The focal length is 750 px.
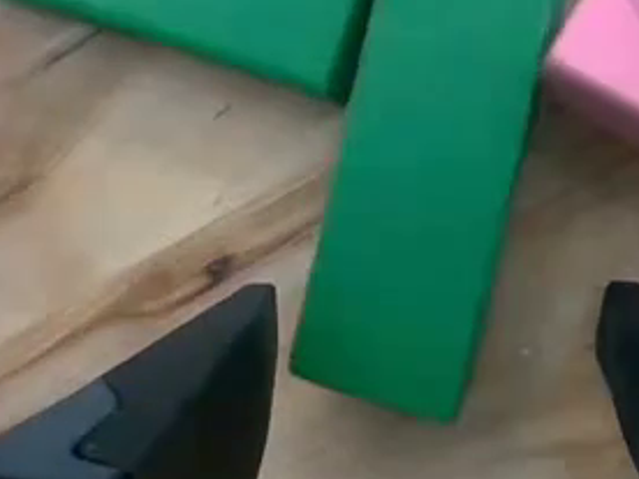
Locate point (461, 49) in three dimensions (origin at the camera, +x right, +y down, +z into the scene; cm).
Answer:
(1.8, -2.4, 9.2)

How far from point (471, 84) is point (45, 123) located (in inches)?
3.06

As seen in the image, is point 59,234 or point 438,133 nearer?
point 438,133

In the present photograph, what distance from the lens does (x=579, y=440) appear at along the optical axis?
107 millimetres

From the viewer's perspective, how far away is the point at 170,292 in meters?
0.13

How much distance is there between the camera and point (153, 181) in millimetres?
127

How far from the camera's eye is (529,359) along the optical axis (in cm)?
10.9

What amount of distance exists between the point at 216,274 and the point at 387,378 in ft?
0.13

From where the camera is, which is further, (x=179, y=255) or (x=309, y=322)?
(x=179, y=255)

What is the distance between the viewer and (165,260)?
5.00 inches

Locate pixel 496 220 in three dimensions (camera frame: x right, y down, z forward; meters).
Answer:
(0.022, -0.002, 0.093)

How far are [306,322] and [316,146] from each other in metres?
0.03

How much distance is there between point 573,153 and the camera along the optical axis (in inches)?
4.13

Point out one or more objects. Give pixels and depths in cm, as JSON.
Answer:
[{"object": "green block", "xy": [436, 137], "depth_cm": 9.4}]

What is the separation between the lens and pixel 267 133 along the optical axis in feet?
0.39

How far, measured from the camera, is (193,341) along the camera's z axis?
0.283 ft

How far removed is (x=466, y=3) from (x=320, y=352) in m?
0.05

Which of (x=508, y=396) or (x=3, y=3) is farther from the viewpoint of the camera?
(x=3, y=3)
